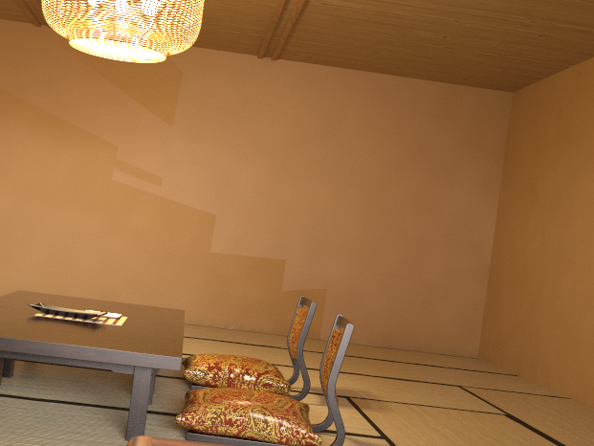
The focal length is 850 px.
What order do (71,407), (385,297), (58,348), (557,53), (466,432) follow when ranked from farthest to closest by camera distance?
(385,297), (557,53), (466,432), (71,407), (58,348)

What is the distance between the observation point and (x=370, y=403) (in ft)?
15.6

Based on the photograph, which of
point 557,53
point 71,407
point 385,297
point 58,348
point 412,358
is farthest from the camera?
point 385,297

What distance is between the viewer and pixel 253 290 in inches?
305

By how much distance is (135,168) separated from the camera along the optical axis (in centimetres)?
762

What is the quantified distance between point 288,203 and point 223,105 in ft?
3.49

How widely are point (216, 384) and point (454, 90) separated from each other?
4.57 m

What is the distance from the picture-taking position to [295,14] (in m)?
6.19

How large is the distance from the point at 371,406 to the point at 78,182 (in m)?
3.98

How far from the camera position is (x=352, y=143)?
7.87 meters

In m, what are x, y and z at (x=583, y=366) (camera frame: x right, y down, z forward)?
(1.98, 0.99, 5.94)

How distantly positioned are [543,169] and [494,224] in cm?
105

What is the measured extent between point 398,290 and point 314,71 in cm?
216

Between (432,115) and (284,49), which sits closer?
(284,49)

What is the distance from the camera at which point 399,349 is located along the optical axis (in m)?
7.86

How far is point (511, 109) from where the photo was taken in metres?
8.05

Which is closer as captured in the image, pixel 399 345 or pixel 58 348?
pixel 58 348

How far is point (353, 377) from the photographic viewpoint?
18.6 ft

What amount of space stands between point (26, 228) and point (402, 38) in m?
3.65

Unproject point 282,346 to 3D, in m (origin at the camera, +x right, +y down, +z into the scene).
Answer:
(-0.12, 1.01, 6.88)

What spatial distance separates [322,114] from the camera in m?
7.84

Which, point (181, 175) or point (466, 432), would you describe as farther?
point (181, 175)

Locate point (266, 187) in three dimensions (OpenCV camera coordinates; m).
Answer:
(-0.28, -0.33, 7.77)
